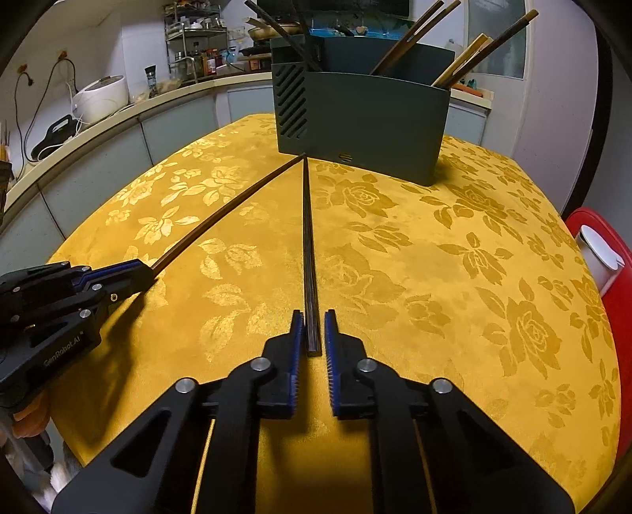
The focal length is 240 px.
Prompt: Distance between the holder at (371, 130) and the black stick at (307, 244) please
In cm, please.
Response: about 15.8 cm

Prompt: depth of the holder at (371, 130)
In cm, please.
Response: about 23.3 cm

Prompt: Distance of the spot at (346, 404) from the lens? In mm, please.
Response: about 65 mm

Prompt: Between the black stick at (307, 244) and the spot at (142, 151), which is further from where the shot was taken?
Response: the spot at (142, 151)

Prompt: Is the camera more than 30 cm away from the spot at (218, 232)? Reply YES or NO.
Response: NO

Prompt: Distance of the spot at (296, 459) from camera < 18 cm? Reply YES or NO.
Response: YES

